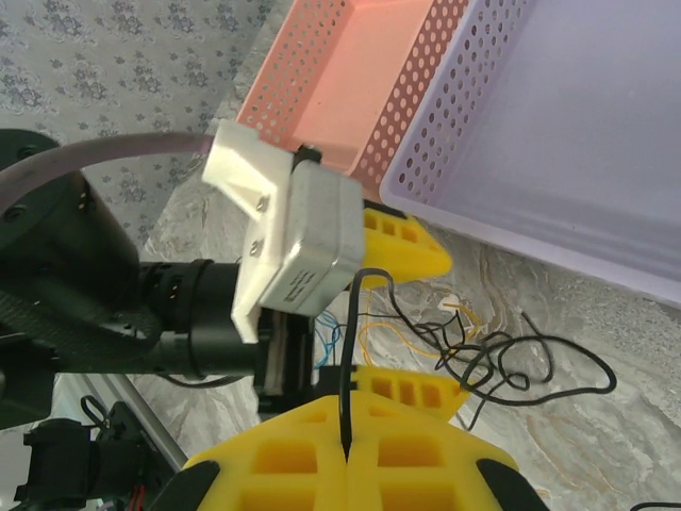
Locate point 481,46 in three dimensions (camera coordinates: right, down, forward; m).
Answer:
(0.126, -0.190, 0.373)

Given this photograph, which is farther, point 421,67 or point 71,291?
point 421,67

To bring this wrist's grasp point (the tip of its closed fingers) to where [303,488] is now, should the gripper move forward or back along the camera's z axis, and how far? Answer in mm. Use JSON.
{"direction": "back", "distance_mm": 35}

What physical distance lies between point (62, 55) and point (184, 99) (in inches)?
7.33

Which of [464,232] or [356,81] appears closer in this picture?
[464,232]

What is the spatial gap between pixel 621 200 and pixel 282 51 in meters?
0.410

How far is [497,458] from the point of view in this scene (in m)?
0.063

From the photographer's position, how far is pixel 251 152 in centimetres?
15.0

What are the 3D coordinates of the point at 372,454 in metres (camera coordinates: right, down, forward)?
(0.005, 0.032, 0.067)

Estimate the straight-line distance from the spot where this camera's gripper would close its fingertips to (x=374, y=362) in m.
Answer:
0.304

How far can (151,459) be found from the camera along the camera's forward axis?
1.648ft

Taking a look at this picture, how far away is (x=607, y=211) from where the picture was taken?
0.317 m

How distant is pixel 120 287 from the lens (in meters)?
0.170

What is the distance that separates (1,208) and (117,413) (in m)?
0.543

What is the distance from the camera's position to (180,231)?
64.1 cm

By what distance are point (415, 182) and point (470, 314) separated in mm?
123

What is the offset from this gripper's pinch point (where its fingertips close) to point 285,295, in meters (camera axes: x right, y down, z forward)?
(-0.022, -0.020, 0.065)

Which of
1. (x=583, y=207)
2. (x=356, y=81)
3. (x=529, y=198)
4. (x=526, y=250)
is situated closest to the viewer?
(x=526, y=250)

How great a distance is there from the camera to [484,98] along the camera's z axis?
399 millimetres

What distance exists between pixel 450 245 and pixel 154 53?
0.586 metres

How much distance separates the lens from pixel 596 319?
0.300 meters

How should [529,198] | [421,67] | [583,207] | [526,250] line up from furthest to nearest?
[421,67] > [529,198] > [583,207] > [526,250]

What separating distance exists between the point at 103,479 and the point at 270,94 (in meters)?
0.488

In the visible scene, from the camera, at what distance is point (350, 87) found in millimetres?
524

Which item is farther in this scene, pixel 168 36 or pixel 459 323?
pixel 168 36

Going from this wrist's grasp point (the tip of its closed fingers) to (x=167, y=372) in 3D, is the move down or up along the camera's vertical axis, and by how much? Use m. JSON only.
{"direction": "down", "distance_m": 0.020}

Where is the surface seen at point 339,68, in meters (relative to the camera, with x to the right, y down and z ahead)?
(-0.003, -0.248, 0.548)
